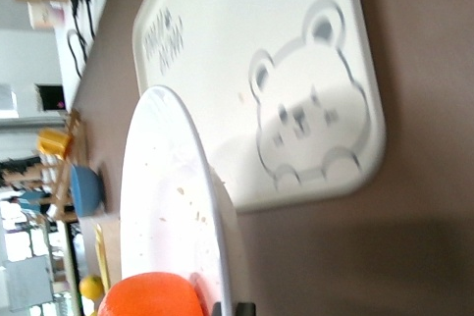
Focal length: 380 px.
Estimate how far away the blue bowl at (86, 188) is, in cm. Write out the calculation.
True size ≈ 11.7 cm
Edges: (86, 167), (86, 216)
Apparent size = 216 - 167 = 49 px
Depth = focal length × true size / apparent size = 380 × 11.7 / 49 = 90.7 cm
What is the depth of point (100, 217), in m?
0.979
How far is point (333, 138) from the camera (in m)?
0.226
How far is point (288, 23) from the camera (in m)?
0.247
